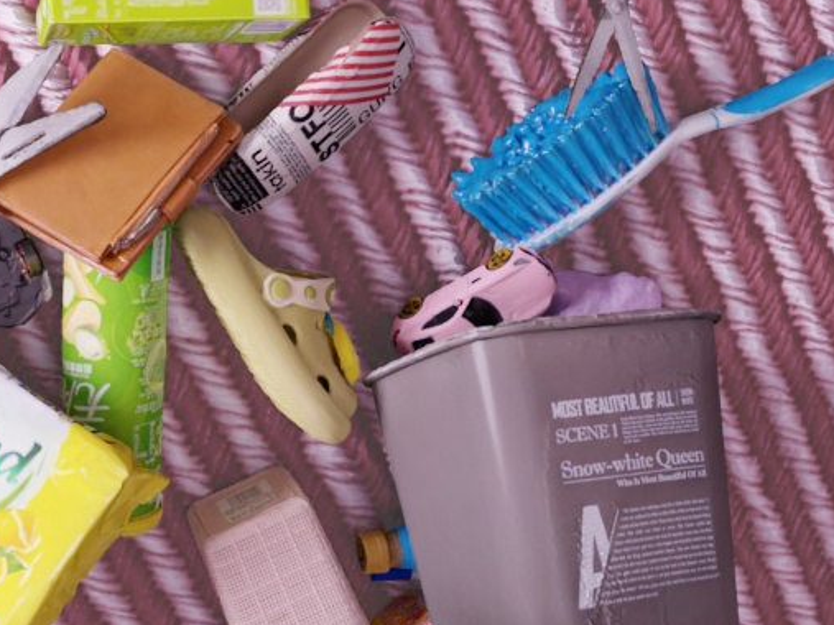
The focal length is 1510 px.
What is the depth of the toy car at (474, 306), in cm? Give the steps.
Edges: (392, 324), (554, 277)
True span across the view ≈ 11.5 cm
Apparent span = √((554 − 392)² + (324 − 277)²) = 169 px
Depth = focal length × true span ÷ apparent span = 1510 × 11.5 ÷ 169 = 102.8 cm
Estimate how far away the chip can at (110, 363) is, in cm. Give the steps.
Edges: (151, 239), (139, 533)
True span across the view ≈ 19.2 cm
Apparent span = √((151 − 139)² + (533 − 239)²) = 294 px
Depth = focal length × true span ÷ apparent span = 1510 × 19.2 ÷ 294 = 98.6 cm
